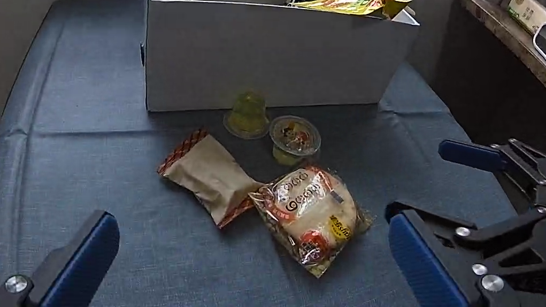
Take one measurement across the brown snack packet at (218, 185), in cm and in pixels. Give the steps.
Physical size: about 8.1 cm
Edge pixels: (176, 146), (246, 210)
Size in pixels = sqrt((246 - 176)^2 + (210 - 146)^2) = 95 px
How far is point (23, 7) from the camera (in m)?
0.430
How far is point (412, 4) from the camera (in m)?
0.647
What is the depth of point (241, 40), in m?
0.282
